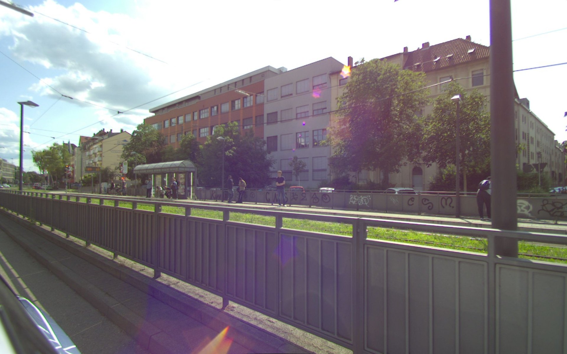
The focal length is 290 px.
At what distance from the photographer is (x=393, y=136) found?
23.9 metres

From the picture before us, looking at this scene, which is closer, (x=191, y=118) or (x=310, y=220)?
(x=310, y=220)

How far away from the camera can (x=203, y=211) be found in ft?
57.8

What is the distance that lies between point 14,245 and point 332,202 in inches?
483

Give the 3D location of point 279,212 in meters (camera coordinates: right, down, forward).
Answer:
(0.01, 1.73, 14.39)

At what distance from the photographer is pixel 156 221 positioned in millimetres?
12423

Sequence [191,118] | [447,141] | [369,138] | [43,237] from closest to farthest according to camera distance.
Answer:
1. [43,237]
2. [447,141]
3. [369,138]
4. [191,118]

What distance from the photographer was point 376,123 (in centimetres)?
2580

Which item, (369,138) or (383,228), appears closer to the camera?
(383,228)

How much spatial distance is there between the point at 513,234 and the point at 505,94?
903cm

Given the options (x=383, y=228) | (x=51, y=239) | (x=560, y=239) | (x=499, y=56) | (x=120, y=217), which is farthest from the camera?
(x=120, y=217)

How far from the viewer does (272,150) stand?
5298 cm

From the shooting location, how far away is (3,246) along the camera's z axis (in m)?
7.15

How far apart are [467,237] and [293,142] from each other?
41.4 metres

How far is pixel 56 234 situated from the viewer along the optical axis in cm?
740

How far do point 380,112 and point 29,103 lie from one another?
78.5ft

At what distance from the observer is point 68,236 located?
6978 mm

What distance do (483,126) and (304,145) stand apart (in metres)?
31.7

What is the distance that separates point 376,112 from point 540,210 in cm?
1484

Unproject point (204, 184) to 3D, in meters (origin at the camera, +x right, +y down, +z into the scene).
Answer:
(-10.66, 1.13, 41.89)

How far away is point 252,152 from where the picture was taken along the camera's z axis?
40.9m

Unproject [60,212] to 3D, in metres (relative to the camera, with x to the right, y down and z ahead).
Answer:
(-5.15, 0.83, 6.96)

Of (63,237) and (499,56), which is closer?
(499,56)
